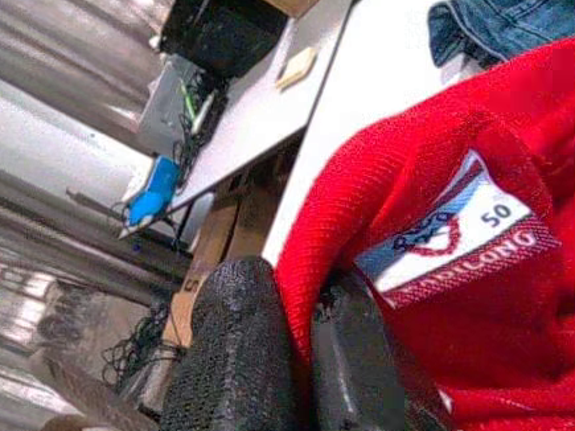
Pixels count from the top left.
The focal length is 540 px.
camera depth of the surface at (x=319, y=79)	0.84 m
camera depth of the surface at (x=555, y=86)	0.12 m
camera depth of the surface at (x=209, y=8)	1.13 m
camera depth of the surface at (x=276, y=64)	1.09 m
